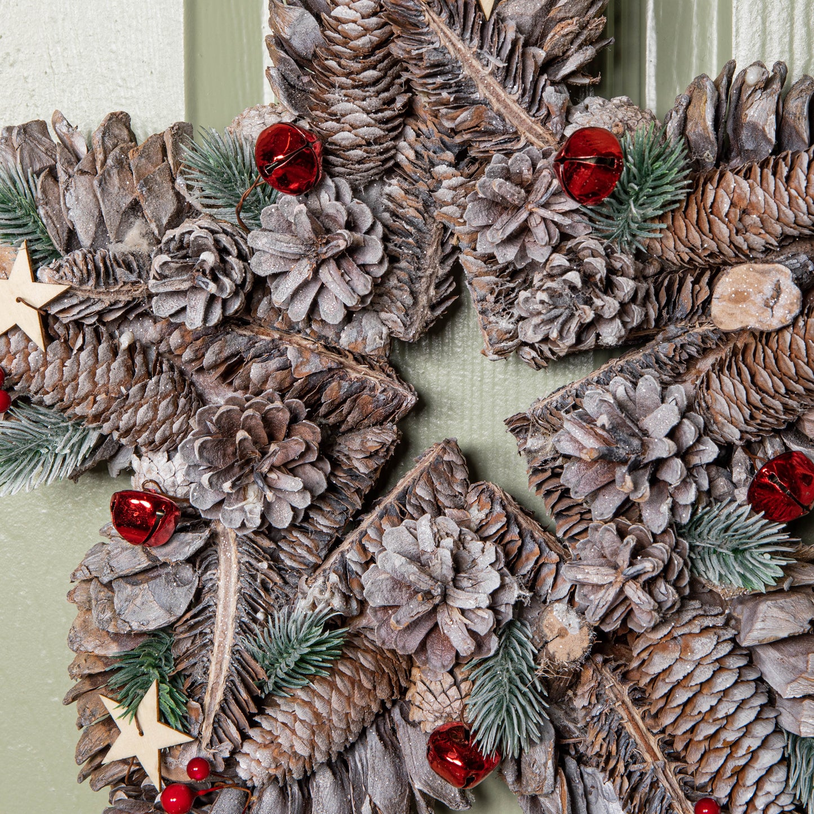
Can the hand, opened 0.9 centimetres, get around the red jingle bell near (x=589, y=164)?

No.

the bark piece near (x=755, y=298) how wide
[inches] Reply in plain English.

Edge to edge, the bark piece near (x=755, y=298) spans 0.8 inches.

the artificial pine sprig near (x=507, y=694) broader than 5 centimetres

No.

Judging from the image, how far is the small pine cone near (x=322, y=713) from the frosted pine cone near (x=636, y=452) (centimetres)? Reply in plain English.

In the real scene, the small pine cone near (x=322, y=713) and the frosted pine cone near (x=636, y=452) are separated by 12.4 centimetres, point to point.

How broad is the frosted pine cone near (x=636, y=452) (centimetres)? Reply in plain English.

The estimated width of the frosted pine cone near (x=636, y=452) is 4.7 centimetres.

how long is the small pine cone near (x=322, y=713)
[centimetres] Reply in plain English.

The true length of the small pine cone near (x=322, y=713), not its pixel size, is 6.1 centimetres.

